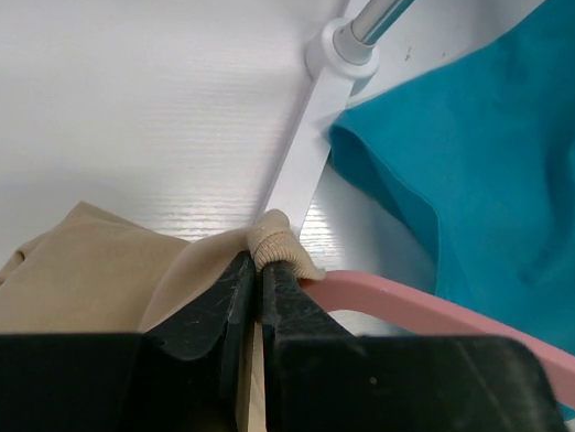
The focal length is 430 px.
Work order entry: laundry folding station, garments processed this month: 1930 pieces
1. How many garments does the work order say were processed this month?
The work order says 1930 pieces were processed this month.
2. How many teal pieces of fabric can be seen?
One
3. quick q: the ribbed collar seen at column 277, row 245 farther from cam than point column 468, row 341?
yes
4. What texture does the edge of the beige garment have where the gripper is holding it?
It has a ribbed texture with fine parallel ridges.
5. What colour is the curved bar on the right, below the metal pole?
Pink
